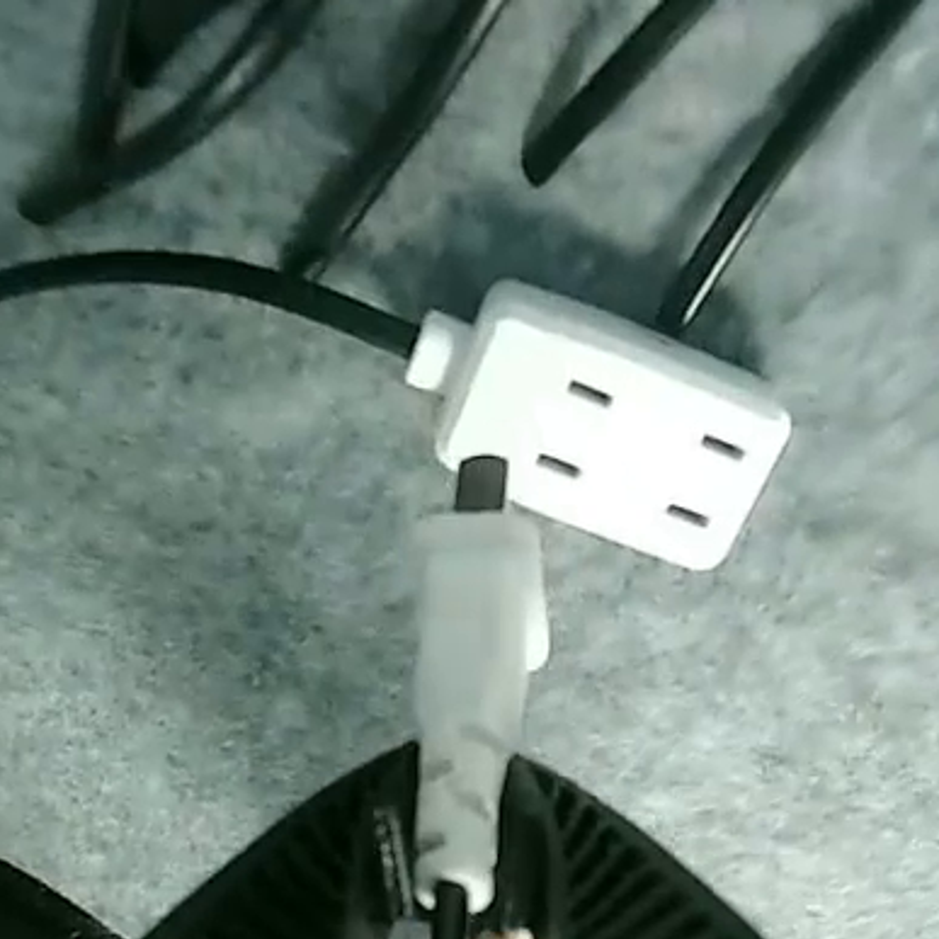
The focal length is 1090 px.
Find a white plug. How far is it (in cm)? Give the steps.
Pixel: (634, 437)
Edge pixels: (416, 348), (760, 490)
Apparent span = √((760 − 416)² + (490 − 348)²) = 372 px
Physical span ≈ 5.7 cm
Distance = focal length × physical span / apparent span = 1090 × 5.7 / 372 = 16.7 cm
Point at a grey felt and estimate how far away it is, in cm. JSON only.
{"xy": [78, 583], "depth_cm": 20.1}
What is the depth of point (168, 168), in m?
0.160
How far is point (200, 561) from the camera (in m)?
0.198
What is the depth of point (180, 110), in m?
0.154
